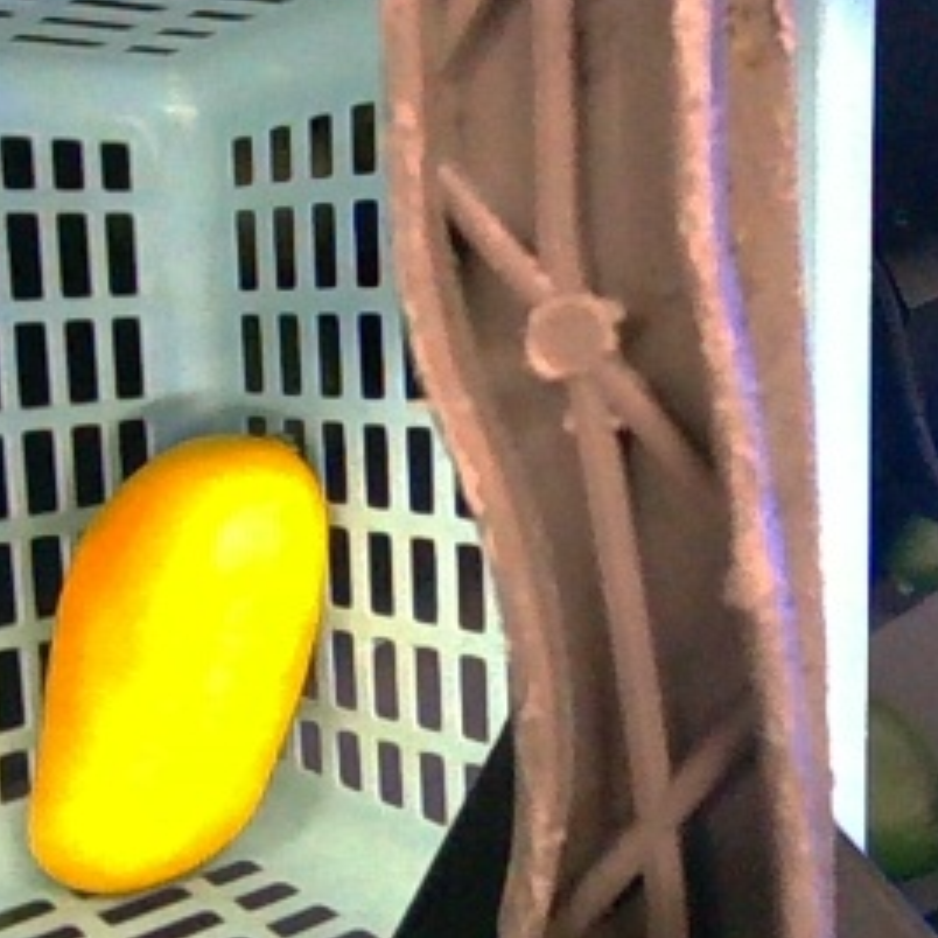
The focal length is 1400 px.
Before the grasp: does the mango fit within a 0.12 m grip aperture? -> Yes.
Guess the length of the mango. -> Around 0.109 m.
